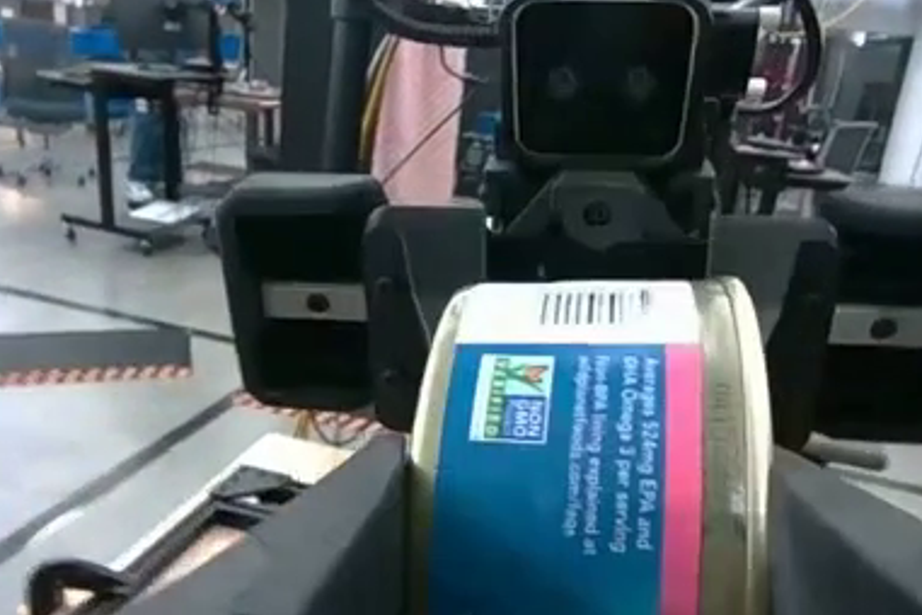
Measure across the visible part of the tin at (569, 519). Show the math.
Physical span ≈ 4.2 cm
Edges: (412, 518), (763, 522)
Span in the image = √((763 - 412)² + (522 - 518)²) = 351 px
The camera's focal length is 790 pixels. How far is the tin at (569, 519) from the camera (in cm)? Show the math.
Distance from the camera = focal length × physical span / span in the image = 790 × 4.2 / 351 = 9.5 cm
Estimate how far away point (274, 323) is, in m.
0.204
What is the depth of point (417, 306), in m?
0.170
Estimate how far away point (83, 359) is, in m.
2.996
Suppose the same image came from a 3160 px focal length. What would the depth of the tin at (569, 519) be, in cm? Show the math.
Distance from the camera = focal length × physical span / span in the image = 3160 × 4.2 / 351 = 37.8 cm
